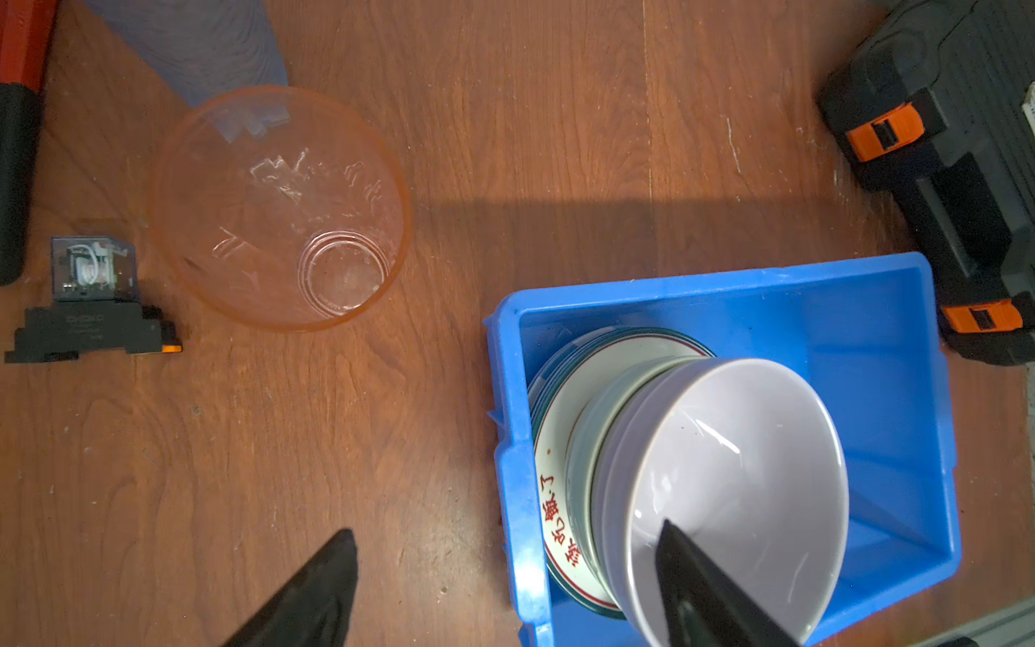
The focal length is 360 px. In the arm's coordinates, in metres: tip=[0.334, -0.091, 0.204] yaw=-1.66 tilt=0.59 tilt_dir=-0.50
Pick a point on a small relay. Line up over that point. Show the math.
Small relay: pixel (91, 297)
Spot straight below the gripper: (439, 425)
Error right in the picture ≈ -0.200 m
Error up in the picture ≈ 0.081 m
Picture right, in the arm's axes = (cos(yaw), sin(yaw)) = (cos(-1.66), sin(-1.66)) = (-0.089, -0.996)
Picture up, in the arm's axes = (-sin(yaw), cos(yaw)) = (0.996, -0.089)
Move = error right × picture right + error up × picture up = -0.200 × (-0.089, -0.996) + 0.081 × (0.996, -0.089) = (0.098, 0.192) m
Goal = tip + move = (0.334, -0.091) + (0.098, 0.192) = (0.432, 0.101) m
Length of the move = √(0.098² + 0.192²) = 0.216 m
Lined up to begin with (within 0.02 m)? 0.216 ≥ 0.02, so no
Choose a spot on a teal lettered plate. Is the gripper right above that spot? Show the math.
Teal lettered plate: pixel (556, 504)
Spot straight below the gripper: (439, 425)
Error right in the picture ≈ 0.081 m
Error up in the picture ≈ -0.050 m
Picture right, in the arm's axes = (cos(yaw), sin(yaw)) = (cos(-1.66), sin(-1.66)) = (-0.089, -0.996)
Picture up, in the arm's axes = (-sin(yaw), cos(yaw)) = (0.996, -0.089)
Move = error right × picture right + error up × picture up = 0.081 × (-0.089, -0.996) + (-0.050) × (0.996, -0.089) = (-0.057, -0.076) m
Goal = tip + move = (0.334, -0.091) + (-0.057, -0.076) = (0.277, -0.167) m
Length of the move = √((-0.057)² + (-0.076)²) = 0.095 m
Lined up (within 0.02 m)? 0.095 ≥ 0.02, so no
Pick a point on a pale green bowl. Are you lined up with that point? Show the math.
Pale green bowl: pixel (583, 448)
Spot straight below the gripper: (439, 425)
Error right in the picture ≈ 0.073 m
Error up in the picture ≈ -0.001 m
Picture right, in the arm's axes = (cos(yaw), sin(yaw)) = (cos(-1.66), sin(-1.66)) = (-0.089, -0.996)
Picture up, in the arm's axes = (-sin(yaw), cos(yaw)) = (0.996, -0.089)
Move = error right × picture right + error up × picture up = 0.073 × (-0.089, -0.996) + (-0.001) × (0.996, -0.089) = (-0.007, -0.073) m
Goal = tip + move = (0.334, -0.091) + (-0.007, -0.073) = (0.327, -0.164) m
Length of the move = √((-0.007)² + (-0.073)²) = 0.073 m
Lined up (within 0.02 m)? 0.073 ≥ 0.02, so no
